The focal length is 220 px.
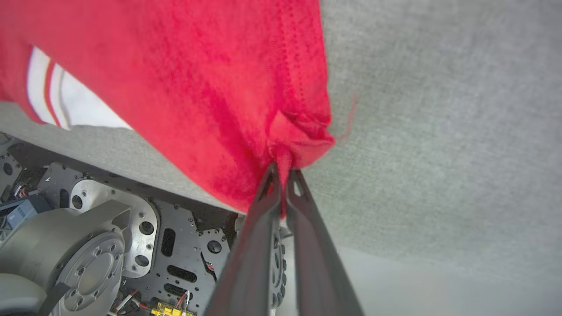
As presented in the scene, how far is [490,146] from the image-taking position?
0.335 feet

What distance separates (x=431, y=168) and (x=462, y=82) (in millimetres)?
42

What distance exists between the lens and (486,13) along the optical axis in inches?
3.45

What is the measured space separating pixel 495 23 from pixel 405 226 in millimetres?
105

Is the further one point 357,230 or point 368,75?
point 357,230

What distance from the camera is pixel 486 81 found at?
9.5 centimetres

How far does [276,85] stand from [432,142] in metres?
0.082

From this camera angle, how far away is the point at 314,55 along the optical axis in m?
0.094

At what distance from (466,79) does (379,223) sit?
8.3 cm

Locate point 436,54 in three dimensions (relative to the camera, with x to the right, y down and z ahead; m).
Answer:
(0.071, -0.045, 0.094)

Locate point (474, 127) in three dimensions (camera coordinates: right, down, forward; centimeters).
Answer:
(9.4, -1.3, 10.1)

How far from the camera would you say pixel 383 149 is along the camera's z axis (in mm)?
109

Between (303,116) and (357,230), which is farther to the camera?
(357,230)

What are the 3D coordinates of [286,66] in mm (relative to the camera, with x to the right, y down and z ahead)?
(3, -39, 95)

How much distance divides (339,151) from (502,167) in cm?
8.2

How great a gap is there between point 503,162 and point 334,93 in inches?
3.65

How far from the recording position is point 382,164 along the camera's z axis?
4.38 inches

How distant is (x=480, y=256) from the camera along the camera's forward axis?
0.387 feet

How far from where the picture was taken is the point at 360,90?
0.102 metres

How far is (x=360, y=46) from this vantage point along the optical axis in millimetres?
97
